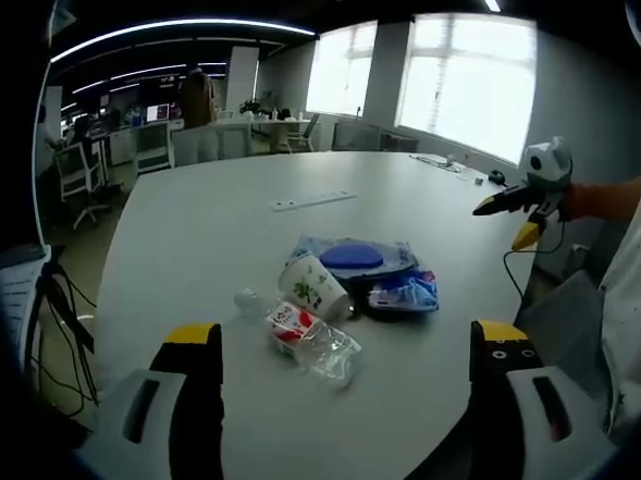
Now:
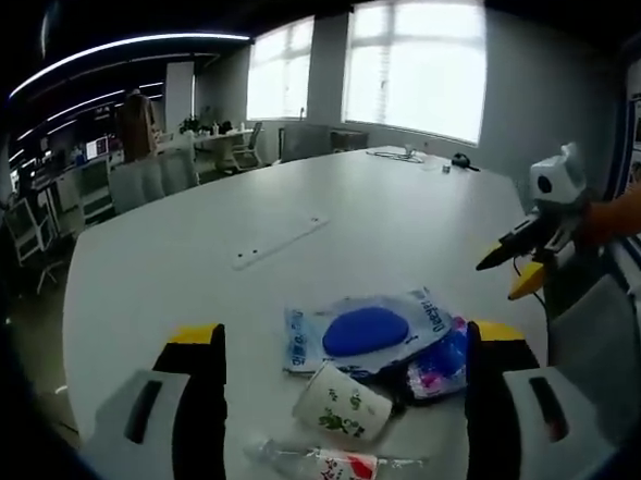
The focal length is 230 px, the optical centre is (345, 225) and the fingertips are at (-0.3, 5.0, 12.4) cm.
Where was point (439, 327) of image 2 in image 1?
[404, 262]
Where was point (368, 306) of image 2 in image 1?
[359, 243]
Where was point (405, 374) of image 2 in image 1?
[369, 292]
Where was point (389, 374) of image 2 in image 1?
[356, 285]
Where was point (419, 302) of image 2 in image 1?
[397, 247]
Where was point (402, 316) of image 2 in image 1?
[380, 252]
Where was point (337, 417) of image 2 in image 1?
[307, 285]
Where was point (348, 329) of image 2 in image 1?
[340, 252]
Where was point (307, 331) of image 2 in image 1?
[311, 249]
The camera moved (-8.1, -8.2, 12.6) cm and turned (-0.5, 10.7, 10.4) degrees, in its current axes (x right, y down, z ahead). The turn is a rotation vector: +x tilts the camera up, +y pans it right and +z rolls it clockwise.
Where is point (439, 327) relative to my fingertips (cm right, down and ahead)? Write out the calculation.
Same point in image 1: (404, 262)
Lens distortion: too large to triangulate
Depth by eye ≈ 25.2 cm
Right of the camera ≈ 11.7 cm
Down from the camera ≈ 12.8 cm
Offset = (right, down, depth) - fingertips = (11.7, 12.8, 25.2) - (-0.3, 5.0, 12.4) = (12.0, 7.8, 12.8) cm
Between the fingers? no
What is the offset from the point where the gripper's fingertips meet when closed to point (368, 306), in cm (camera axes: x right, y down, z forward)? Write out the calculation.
Same point in image 1: (359, 243)
Lens distortion: small
Without the rotation = (359, 243) rotated by (0.5, -10.7, -10.4) degrees = (319, 242)
Disparity in y = 242 - 306 = -64 px
Pixels from centre = 242 - 225 = 17 px
Depth = (focal length × move down - pixels from centre × move ahead) / disparity = (230 × (-8.2) - 17 × 12.6) / (-64) = (-1886 - 214.2) / (-64) = -2100.2 / (-64) = 32.8 cm
Right of the camera ≈ 3.4 cm
Down from the camera ≈ 12.1 cm
Offset = (right, down, depth) - fingertips = (3.4, 12.1, 32.8) - (-0.3, 5.0, 12.4) = (3.7, 7.1, 20.4) cm
Between the fingers? no
